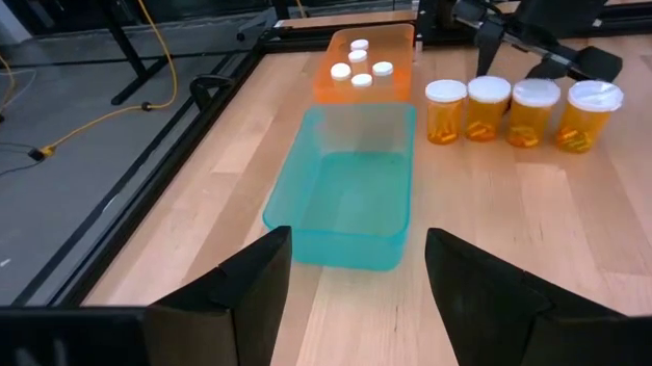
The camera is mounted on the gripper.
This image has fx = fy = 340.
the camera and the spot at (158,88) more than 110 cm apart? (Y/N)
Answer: Y
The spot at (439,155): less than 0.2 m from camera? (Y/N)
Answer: N
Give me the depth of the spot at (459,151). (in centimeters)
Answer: about 40.8 cm
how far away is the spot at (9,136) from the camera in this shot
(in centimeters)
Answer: about 250.1 cm
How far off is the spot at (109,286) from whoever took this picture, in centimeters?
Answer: about 35.4 cm
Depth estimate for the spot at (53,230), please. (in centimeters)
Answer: about 171.3 cm
